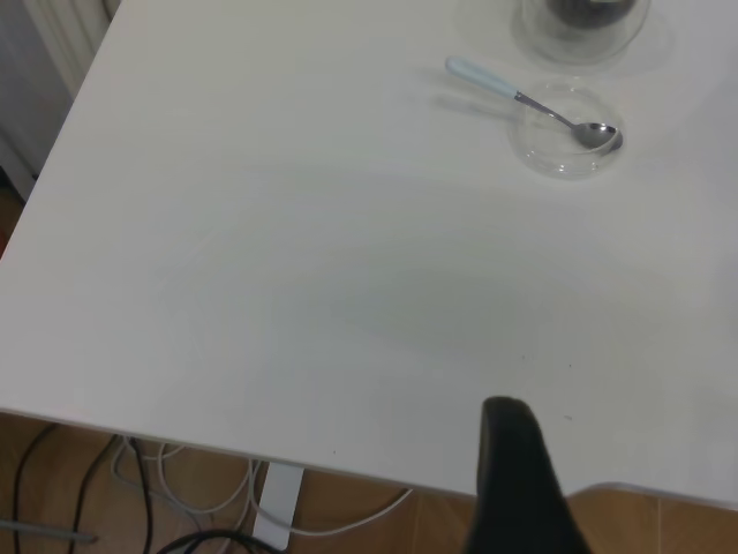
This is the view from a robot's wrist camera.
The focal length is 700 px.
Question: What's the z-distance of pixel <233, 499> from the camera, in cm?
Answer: Roughly 118 cm from the viewpoint.

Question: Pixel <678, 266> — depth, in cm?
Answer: Roughly 51 cm.

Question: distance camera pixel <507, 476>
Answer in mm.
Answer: I'd estimate 97 mm.

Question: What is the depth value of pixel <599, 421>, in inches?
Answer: That's 18 in.

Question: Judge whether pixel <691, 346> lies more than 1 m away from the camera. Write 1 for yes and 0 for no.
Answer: 0

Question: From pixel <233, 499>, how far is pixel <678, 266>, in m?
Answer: Approximately 0.89 m.

